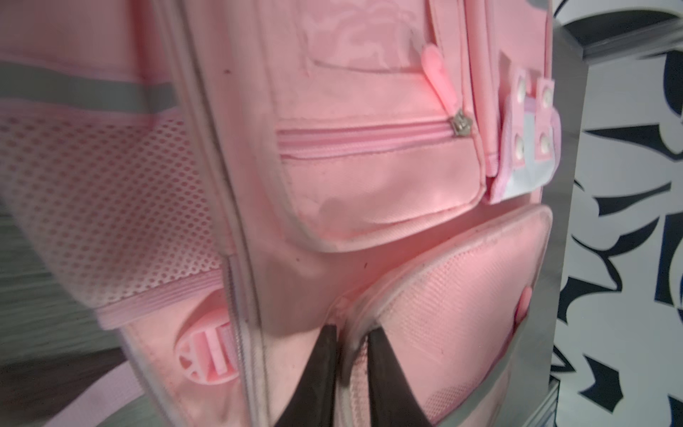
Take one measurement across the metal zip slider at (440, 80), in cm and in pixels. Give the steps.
Actual span ≈ 4.7 cm
Edge pixels: (424, 46), (467, 136)
Apparent span = √((467 − 424)² + (136 − 46)²) = 100 px
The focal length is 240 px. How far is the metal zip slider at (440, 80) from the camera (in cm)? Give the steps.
Depth = focal length × actual span ÷ apparent span = 240 × 4.7 ÷ 100 = 11.3 cm
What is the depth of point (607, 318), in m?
0.53
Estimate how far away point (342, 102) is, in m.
0.09
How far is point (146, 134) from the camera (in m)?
0.09
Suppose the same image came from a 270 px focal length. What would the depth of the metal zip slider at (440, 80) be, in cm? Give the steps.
Depth = focal length × actual span ÷ apparent span = 270 × 4.7 ÷ 100 = 12.7 cm
